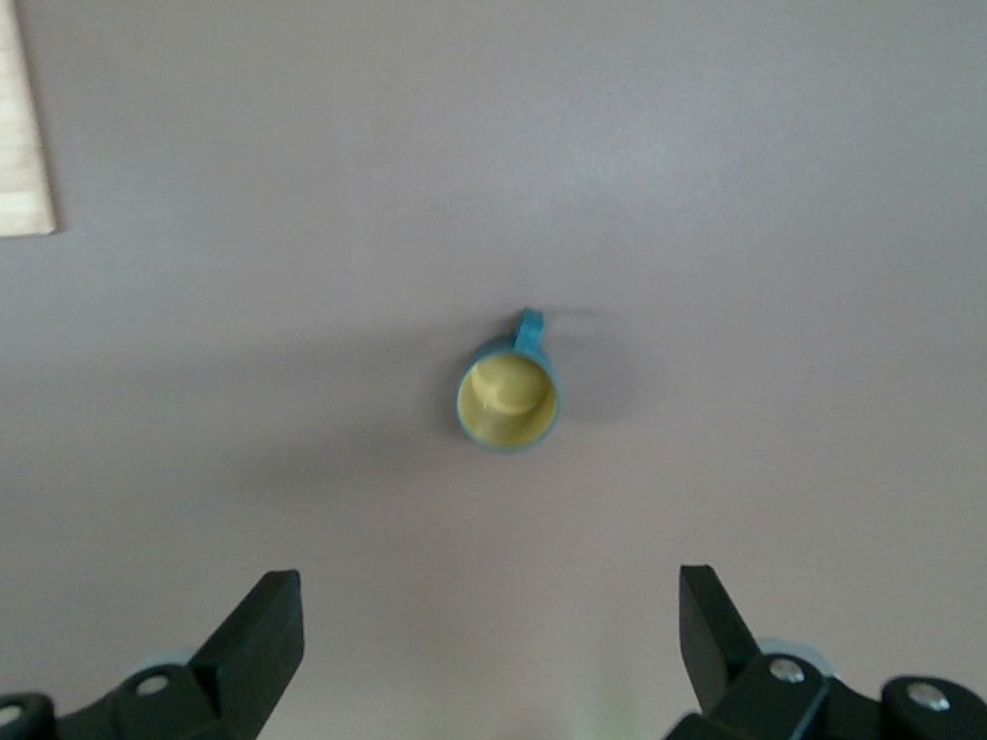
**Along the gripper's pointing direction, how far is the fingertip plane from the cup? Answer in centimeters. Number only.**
41.9

